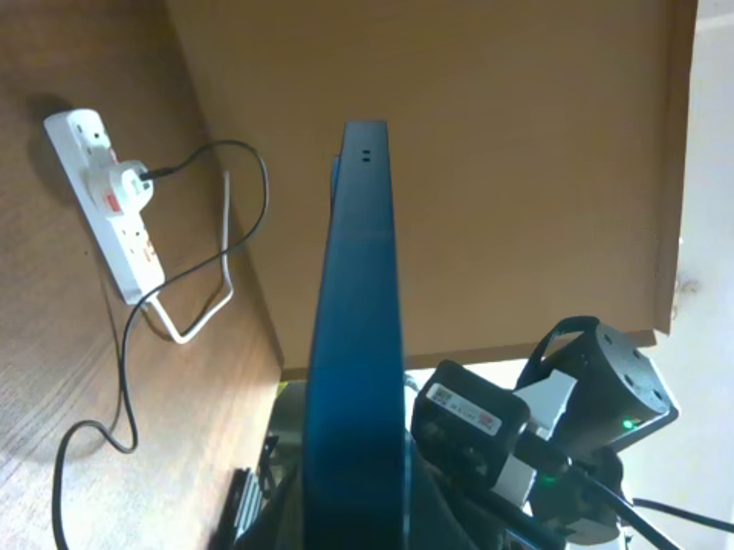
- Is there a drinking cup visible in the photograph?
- No, none is visible.
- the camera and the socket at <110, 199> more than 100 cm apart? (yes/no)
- No.
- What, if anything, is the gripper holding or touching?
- Nothing that can be seen.
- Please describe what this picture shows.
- The picture shows a tilted view of a wooden surface bearing a white power strip with a plug and cables, beside a large brown panel, with a long dark blue gripper part in the centre and black robotic hardware at the lower right.
